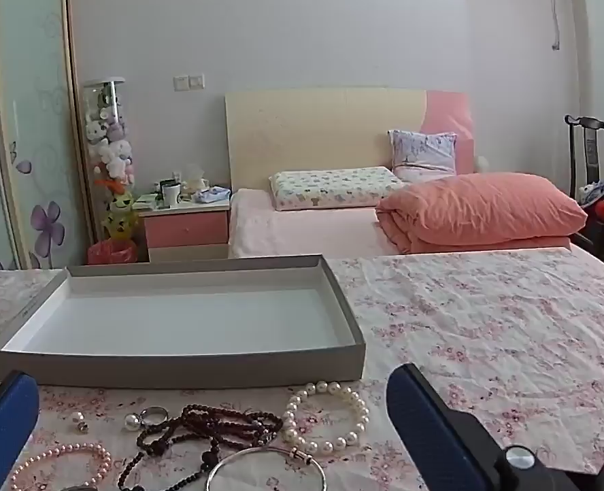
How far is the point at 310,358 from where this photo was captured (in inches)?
12.35

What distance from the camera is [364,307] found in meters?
0.46

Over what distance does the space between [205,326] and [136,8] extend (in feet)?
7.60

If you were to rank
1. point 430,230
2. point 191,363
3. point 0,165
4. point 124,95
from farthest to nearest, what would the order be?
point 124,95
point 0,165
point 430,230
point 191,363

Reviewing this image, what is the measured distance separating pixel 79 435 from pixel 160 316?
0.611 feet

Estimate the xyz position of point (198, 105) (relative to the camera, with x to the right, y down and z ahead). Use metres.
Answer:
(-0.566, -0.800, 2.246)

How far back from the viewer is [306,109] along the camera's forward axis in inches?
89.48

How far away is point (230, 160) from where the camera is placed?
229.8 cm

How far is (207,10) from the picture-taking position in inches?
82.11

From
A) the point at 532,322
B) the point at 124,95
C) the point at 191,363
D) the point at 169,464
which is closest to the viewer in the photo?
the point at 169,464

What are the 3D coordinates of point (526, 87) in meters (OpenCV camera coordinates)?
(1.618, -1.065, 2.476)

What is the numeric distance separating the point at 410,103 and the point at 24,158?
6.836 feet

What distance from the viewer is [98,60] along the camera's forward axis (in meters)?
2.07

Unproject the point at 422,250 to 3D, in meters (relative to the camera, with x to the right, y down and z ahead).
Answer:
(0.392, 0.015, 1.317)

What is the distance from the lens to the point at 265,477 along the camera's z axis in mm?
233

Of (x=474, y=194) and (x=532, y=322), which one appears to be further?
(x=474, y=194)

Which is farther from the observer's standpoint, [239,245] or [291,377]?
[239,245]

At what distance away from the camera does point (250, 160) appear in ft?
7.55

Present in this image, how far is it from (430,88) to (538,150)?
0.98 m

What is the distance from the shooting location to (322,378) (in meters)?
0.32

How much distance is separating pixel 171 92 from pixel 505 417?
2341 mm

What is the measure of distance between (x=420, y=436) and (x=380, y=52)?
254.3 centimetres

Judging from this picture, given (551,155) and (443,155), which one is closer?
(443,155)
